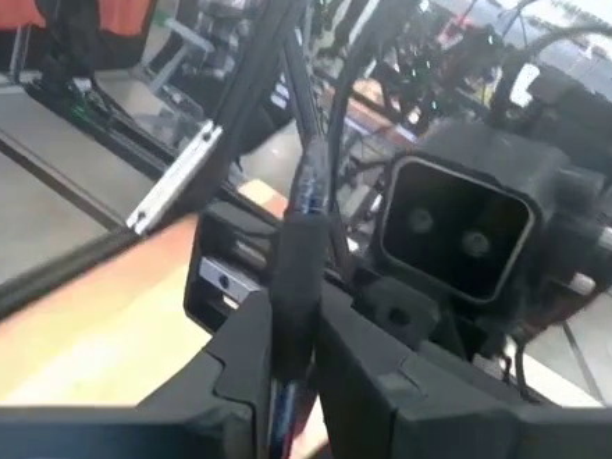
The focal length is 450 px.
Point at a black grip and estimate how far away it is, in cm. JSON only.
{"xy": [301, 251], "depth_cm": 10.1}
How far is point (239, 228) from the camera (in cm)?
19.5
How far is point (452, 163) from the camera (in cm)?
14.1
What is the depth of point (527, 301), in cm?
15.6
